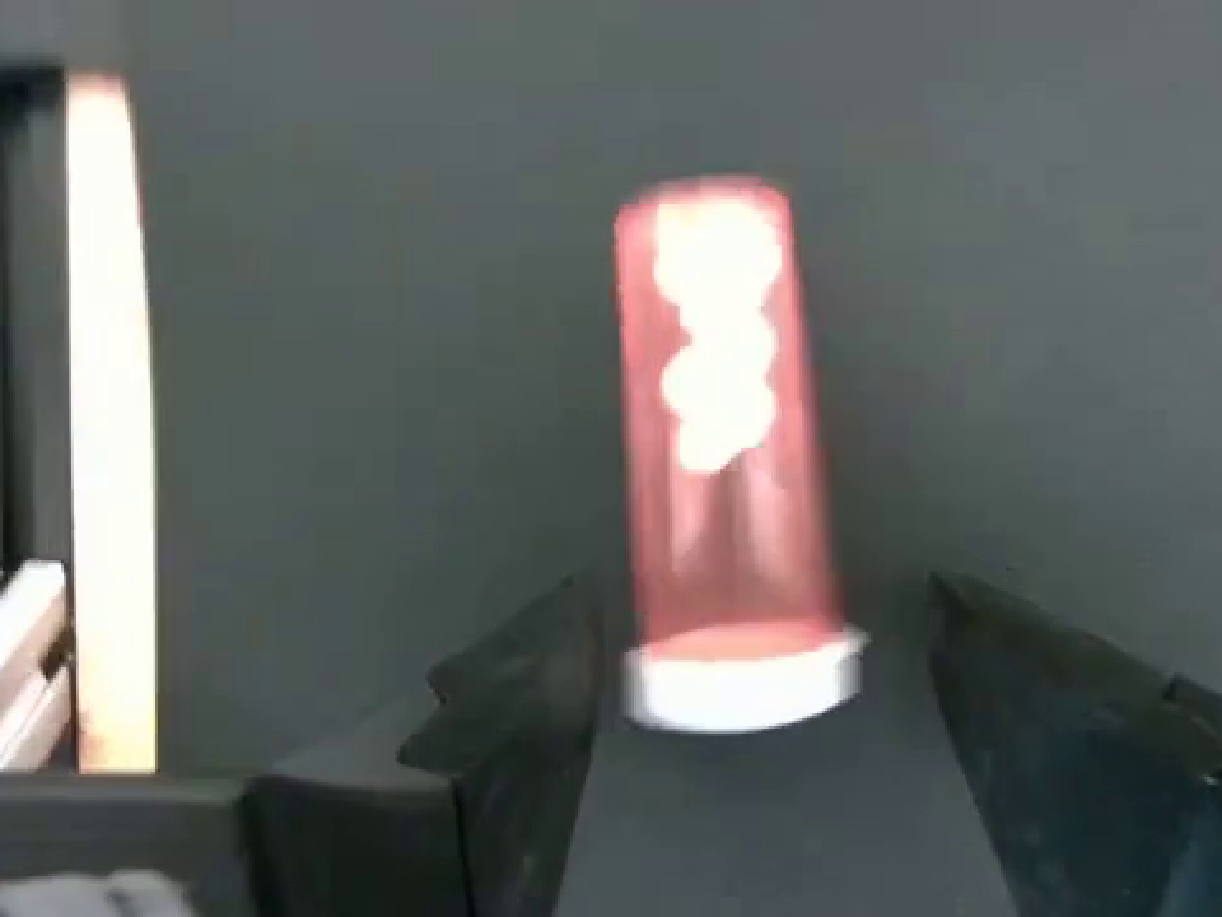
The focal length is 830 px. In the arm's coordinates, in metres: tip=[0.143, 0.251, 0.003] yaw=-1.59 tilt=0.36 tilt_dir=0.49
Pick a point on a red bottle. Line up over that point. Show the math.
Red bottle: at (726, 447)
Spot straight below the gripper: (762, 603)
Offset right in the picture ≈ -0.004 m
Offset up in the picture ≈ 0.021 m
Picture right, in the arm's axes = (cos(yaw), sin(yaw)) = (cos(-1.59), sin(-1.59)) = (-0.019, -1.000)
Picture up, in the arm's axes = (-sin(yaw), cos(yaw)) = (1.000, -0.019)
Move = offset right × picture right + offset up × picture up = -0.004 × (-0.019, -1.000) + 0.021 × (1.000, -0.019) = (0.021, 0.004) m
New position = tip + move = (0.143, 0.251) + (0.021, 0.004) = (0.164, 0.255) m
Distance to move = √(0.021² + 0.004²) = 0.021 m
Lined up to begin with (within 0.02 m)? 0.021 ≥ 0.02, so no
